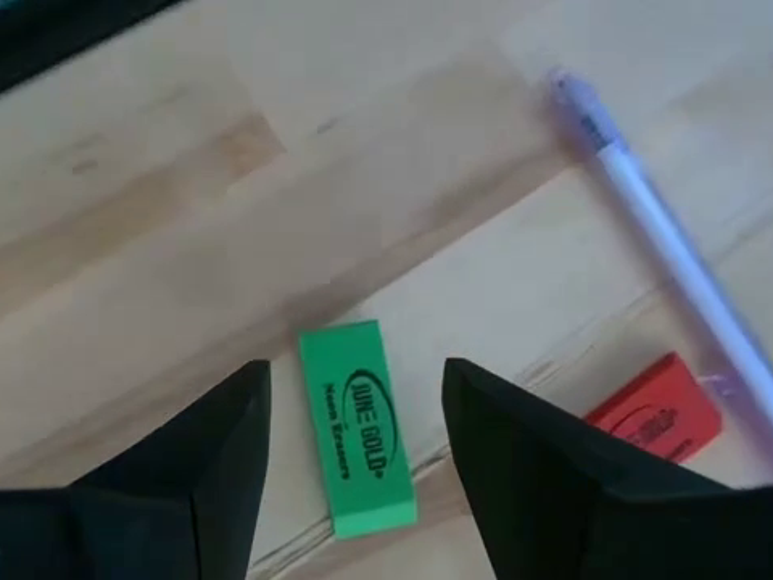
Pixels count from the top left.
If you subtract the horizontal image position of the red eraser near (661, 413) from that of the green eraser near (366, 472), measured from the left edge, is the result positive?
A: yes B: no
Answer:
B
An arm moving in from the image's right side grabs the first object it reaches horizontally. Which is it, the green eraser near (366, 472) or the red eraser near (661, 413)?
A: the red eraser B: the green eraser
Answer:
A
